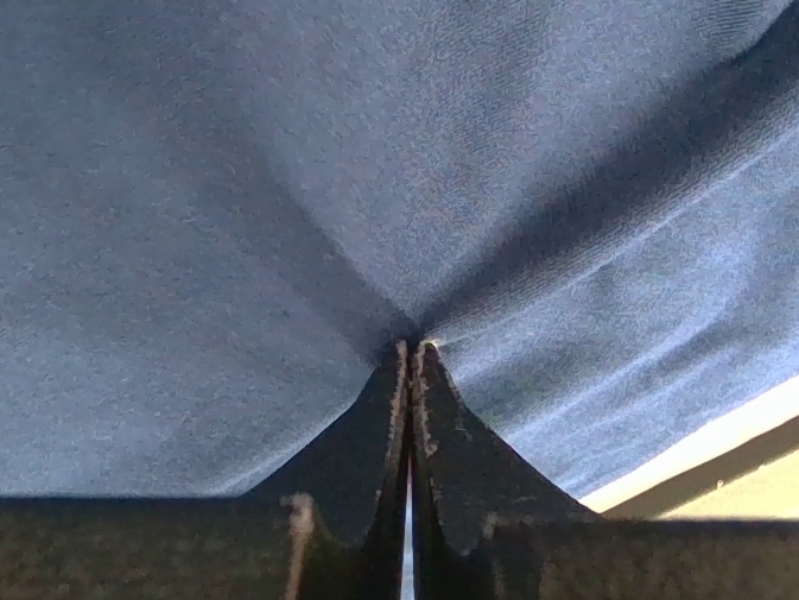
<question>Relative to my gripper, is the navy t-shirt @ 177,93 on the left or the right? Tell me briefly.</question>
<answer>The navy t-shirt @ 177,93 is positioned to the gripper's left.</answer>
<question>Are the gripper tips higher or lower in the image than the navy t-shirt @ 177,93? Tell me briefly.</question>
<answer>In the image, the gripper tips appear lower than the navy t-shirt @ 177,93.</answer>
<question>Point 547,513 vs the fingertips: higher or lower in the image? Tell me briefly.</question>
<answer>In the image, point 547,513 appears lower than the fingertips.</answer>
